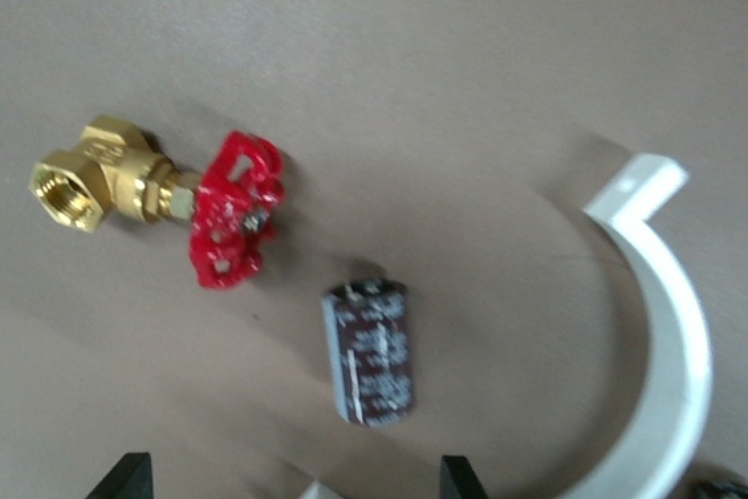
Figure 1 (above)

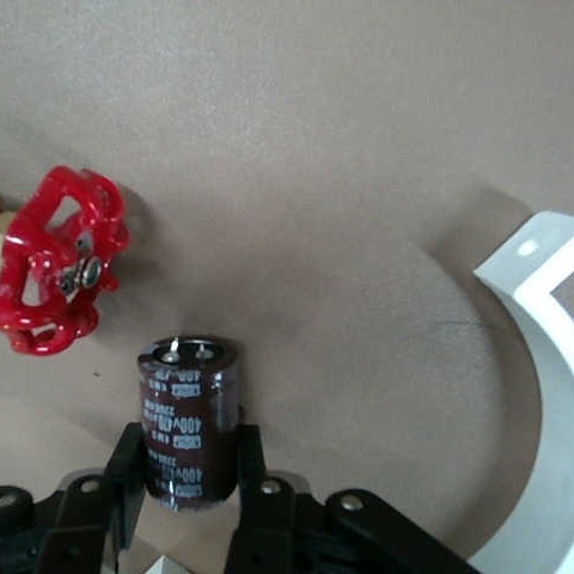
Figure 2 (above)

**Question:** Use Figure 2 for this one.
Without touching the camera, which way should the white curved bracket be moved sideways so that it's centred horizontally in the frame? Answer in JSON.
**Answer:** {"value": "left"}

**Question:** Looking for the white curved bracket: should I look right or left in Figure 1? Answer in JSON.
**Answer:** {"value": "right"}

